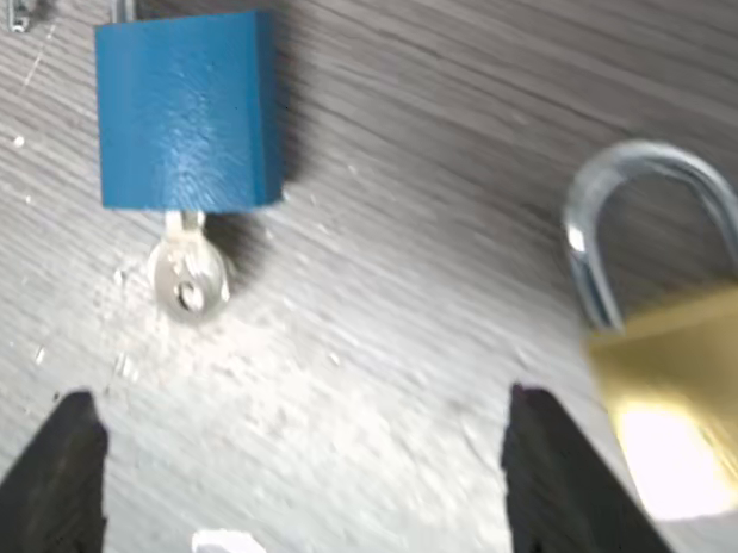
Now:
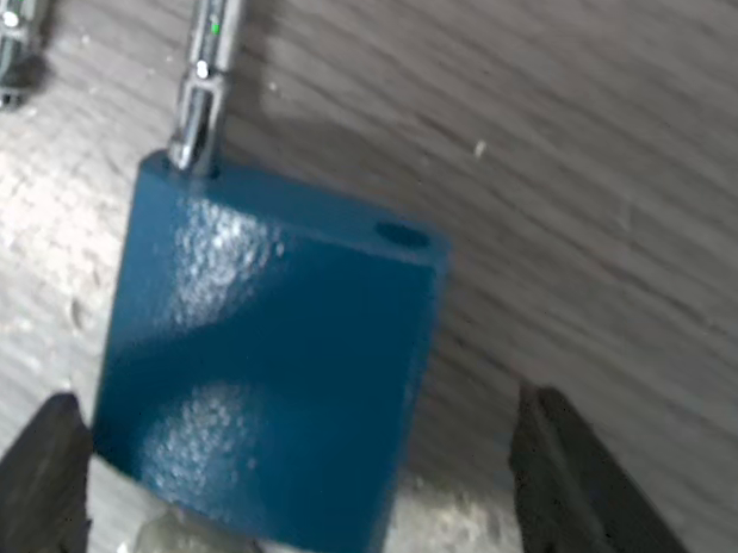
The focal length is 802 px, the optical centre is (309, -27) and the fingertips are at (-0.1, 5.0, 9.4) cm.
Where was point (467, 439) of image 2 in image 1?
[313, 162]
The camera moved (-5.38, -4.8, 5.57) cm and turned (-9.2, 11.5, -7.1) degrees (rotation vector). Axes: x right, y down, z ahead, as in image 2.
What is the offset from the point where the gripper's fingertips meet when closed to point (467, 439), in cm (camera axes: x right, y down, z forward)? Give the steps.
In image 1: (313, 162)
Lens distortion: small
Without the rotation = (313, 162) rotated by (9.2, -11.5, 7.1) degrees = (136, 21)
Shift in y = 21 - 439 = -418 px
Pixels from centre = 21 - (-27) = 48 px
Depth = (focal length × move down - pixels from centre × move ahead) / shift = (802 × (-4.8) - 48 × 5.57) / (-418) = (-3849.6 - 267.36) / (-418) = -4116.96 / (-418) = 9.8 cm
Right of the camera ≈ 2.0 cm
Down from the camera ≈ 5.4 cm
Offset = (right, down, depth) - fingertips = (2.0, 5.4, 9.8) - (-0.1, 5.0, 9.4) = (2.1, 0.4, 0.4) cm
Between the fingers? maybe
